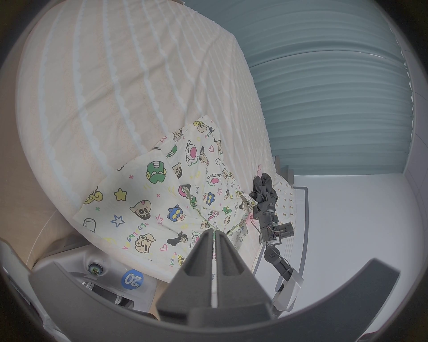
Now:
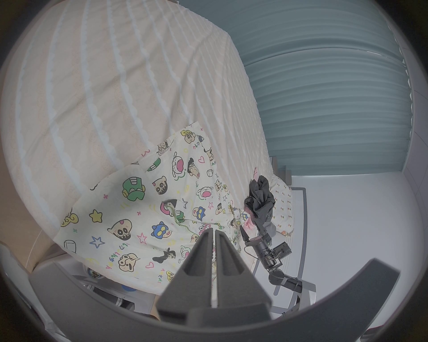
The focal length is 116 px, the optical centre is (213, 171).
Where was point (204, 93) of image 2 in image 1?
[214, 93]
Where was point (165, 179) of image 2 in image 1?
[180, 165]
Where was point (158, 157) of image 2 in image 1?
[175, 144]
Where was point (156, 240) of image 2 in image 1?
[171, 222]
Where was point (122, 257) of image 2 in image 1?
[139, 237]
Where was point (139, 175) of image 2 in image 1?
[161, 159]
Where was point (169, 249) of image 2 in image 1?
[182, 233]
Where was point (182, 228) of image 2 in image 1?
[195, 211]
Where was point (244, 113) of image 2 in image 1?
[249, 113]
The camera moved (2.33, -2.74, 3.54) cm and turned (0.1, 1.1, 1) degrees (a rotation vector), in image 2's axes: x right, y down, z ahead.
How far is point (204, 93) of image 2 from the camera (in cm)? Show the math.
In image 1: (214, 93)
Lens distortion: too large to triangulate
Depth by eye ≈ 38.0 cm
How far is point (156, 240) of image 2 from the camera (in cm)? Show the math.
In image 1: (171, 222)
Lens distortion: too large to triangulate
Depth by eye ≈ 22.4 cm
